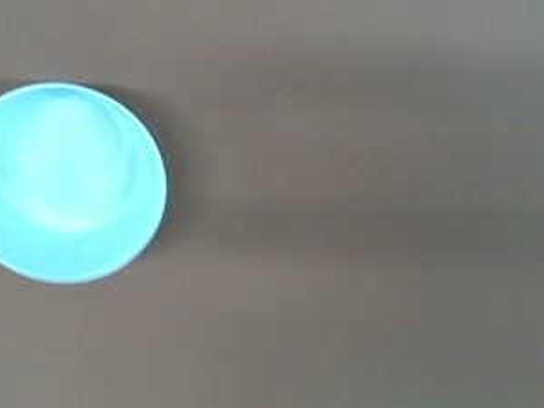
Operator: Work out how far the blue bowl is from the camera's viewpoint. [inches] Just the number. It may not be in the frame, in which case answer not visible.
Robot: 16.8
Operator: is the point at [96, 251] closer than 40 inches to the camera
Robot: yep
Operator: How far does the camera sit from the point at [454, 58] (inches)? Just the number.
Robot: 17.3
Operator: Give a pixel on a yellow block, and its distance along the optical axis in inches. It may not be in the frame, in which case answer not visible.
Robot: not visible
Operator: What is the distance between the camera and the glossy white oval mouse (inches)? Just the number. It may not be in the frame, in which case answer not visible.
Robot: not visible
